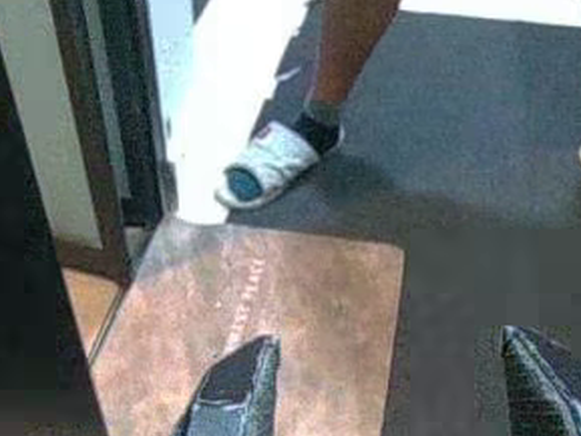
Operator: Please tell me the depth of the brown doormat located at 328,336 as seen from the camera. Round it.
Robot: 106 centimeters.
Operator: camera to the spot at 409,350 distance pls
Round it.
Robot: 105 centimeters.
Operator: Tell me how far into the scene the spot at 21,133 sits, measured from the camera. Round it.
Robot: 29 centimeters.
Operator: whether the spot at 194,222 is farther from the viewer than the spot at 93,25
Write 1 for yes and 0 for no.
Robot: 1
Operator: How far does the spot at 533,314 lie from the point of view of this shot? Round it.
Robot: 110 centimeters.
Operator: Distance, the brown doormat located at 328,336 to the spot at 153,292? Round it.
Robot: 25 centimeters.
